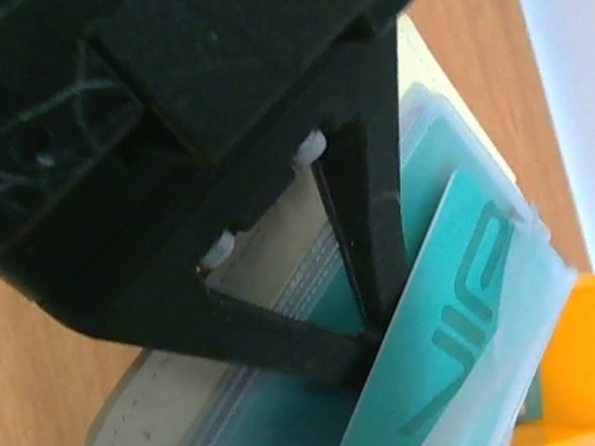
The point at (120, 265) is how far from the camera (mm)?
It's roughly 80 mm from the lens.
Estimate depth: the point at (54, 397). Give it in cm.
28.6 cm.
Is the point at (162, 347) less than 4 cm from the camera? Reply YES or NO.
NO
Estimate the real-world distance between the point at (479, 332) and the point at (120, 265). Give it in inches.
~3.6 in
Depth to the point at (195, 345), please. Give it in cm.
The depth is 9.4 cm.
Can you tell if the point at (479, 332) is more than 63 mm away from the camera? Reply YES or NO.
YES
